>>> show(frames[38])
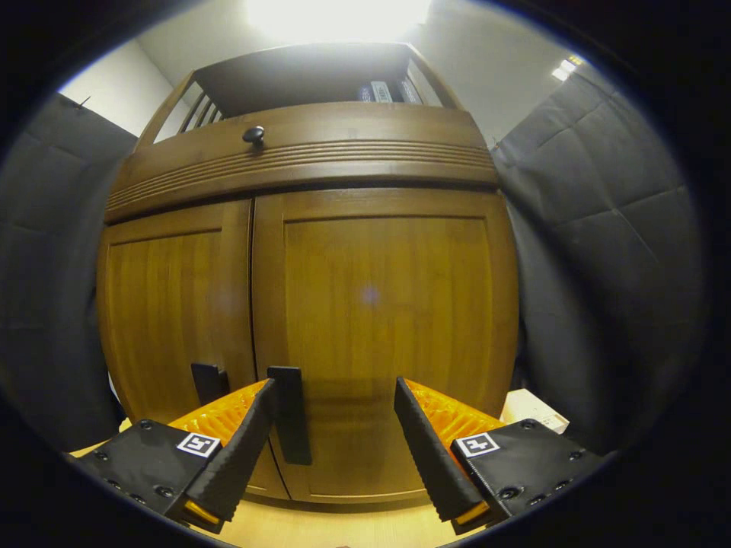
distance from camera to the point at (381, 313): 21.3 cm
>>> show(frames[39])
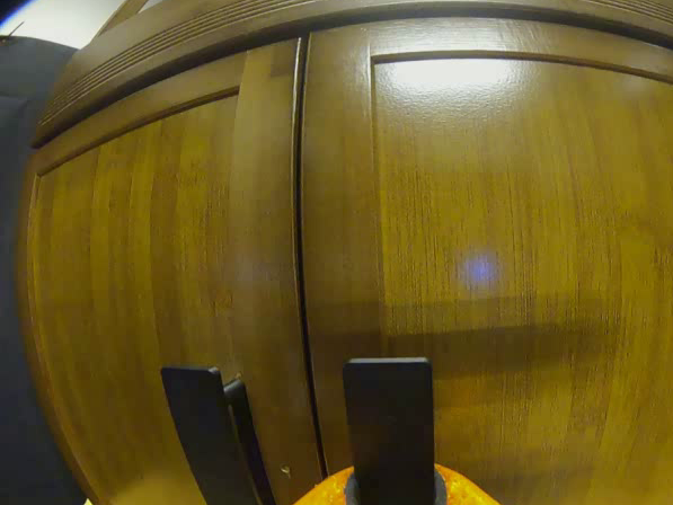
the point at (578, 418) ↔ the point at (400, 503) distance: 8.8 cm
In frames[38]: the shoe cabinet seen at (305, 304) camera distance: 20.9 cm
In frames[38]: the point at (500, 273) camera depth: 22.5 cm
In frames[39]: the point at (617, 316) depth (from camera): 11.2 cm
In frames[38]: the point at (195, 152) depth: 22.0 cm
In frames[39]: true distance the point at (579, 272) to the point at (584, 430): 8.1 cm
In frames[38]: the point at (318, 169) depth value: 22.2 cm
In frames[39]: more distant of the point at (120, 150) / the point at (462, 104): the point at (120, 150)
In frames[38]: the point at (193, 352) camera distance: 19.6 cm
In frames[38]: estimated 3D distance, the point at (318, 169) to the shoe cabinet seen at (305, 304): 15.1 cm
